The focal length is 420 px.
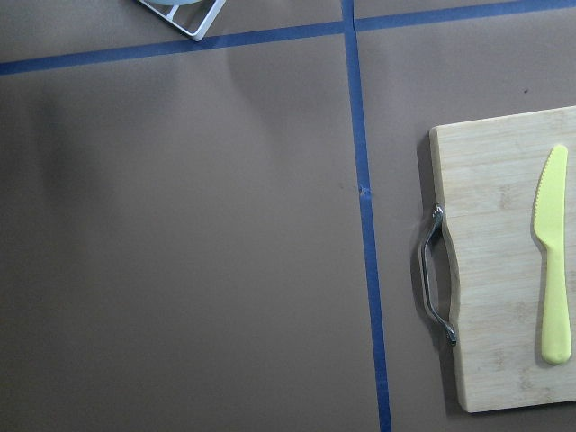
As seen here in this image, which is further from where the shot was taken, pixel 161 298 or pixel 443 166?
pixel 161 298

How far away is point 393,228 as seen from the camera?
0.354 meters

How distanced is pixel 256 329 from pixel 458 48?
29.0 cm

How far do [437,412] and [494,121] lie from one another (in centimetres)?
25.0

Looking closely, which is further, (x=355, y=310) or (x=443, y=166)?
(x=355, y=310)

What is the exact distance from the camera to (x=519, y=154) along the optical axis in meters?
0.333

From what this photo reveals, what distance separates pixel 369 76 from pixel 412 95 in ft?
0.129

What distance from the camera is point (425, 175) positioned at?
0.350 meters

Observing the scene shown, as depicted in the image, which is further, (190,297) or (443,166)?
(190,297)

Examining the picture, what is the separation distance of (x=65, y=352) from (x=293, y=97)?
297mm

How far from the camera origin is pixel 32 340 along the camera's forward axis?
0.367 m

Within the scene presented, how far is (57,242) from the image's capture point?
1.182ft

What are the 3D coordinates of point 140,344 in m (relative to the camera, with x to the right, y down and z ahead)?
(-0.129, 0.110, 0.365)

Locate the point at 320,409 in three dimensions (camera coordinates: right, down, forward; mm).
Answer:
(28, 167, 367)

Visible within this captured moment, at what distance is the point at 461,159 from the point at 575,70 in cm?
12.3

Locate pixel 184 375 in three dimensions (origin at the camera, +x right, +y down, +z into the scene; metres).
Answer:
(-0.091, 0.138, 0.367)

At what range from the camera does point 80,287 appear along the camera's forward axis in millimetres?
363

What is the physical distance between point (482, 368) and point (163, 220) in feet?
0.969

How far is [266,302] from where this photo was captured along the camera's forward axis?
36.1cm

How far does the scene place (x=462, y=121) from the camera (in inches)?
13.64

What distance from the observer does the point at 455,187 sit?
33.7cm
